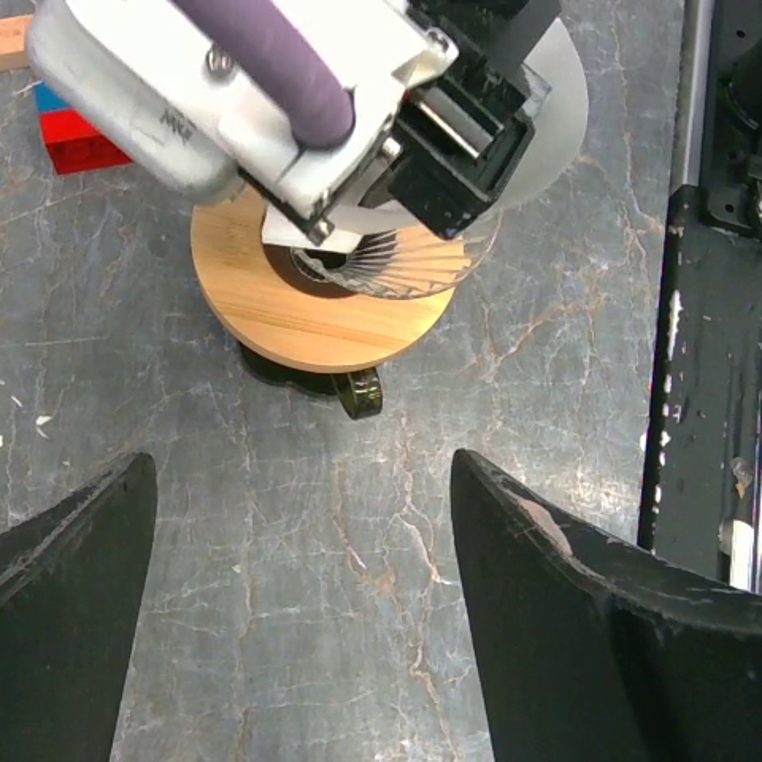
Say how far the tool tip is from the black base rail at column 737, row 316. I need it in millimetres. Format: JSON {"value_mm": 386}
